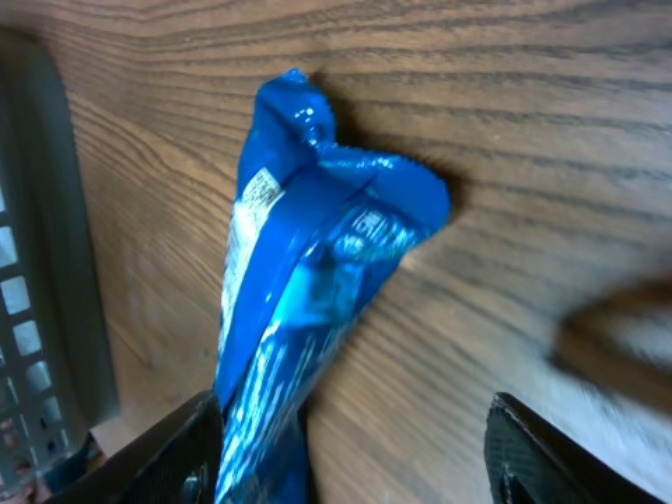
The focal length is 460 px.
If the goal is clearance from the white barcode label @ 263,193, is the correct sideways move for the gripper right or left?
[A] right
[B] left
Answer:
A
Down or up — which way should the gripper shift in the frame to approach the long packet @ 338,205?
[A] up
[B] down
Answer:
A
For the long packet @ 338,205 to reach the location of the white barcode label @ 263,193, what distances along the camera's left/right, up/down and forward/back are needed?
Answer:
1.8 cm left, 0.4 cm up and 0.8 cm forward
